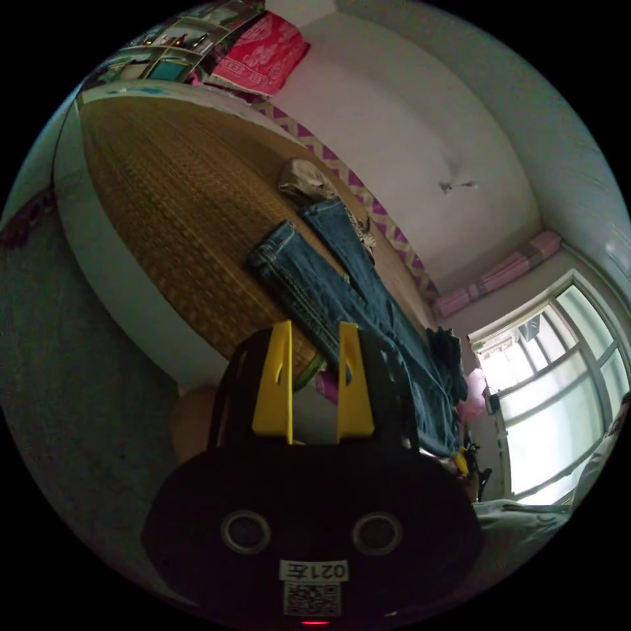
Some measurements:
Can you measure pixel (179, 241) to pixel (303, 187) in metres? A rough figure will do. 0.4 metres
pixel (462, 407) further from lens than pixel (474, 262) no
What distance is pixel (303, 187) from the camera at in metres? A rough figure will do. 0.4 metres
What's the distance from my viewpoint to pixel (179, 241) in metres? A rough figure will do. 0.2 metres
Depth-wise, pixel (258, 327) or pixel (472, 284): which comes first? pixel (258, 327)
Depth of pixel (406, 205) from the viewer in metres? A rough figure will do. 1.8 metres
